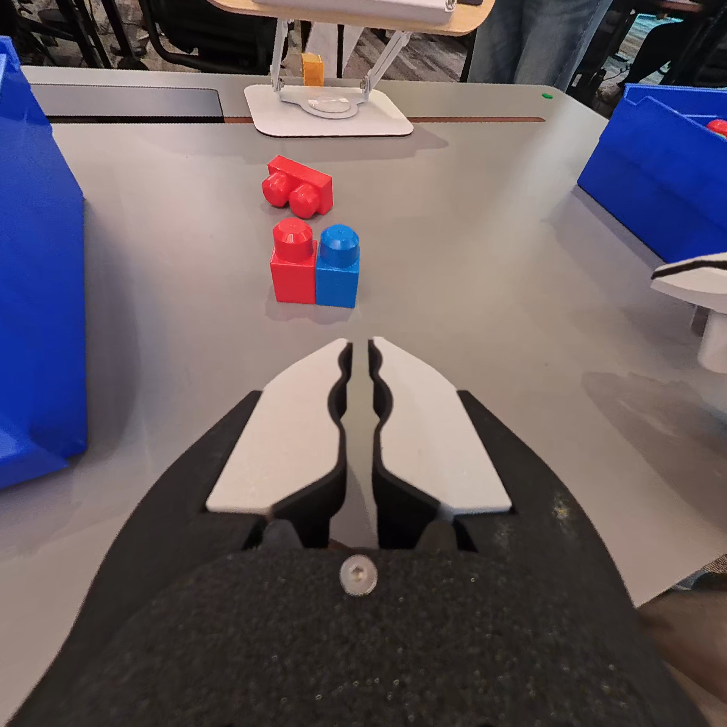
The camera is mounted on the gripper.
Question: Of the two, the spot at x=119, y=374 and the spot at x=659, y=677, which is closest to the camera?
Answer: The spot at x=659, y=677

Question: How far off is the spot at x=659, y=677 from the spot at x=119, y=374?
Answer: Around 10.1 in

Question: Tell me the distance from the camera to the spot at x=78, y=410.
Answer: Around 6.7 in

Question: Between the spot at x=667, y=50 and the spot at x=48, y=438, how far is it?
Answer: Around 173.3 in

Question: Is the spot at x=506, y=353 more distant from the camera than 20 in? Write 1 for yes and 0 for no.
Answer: 0

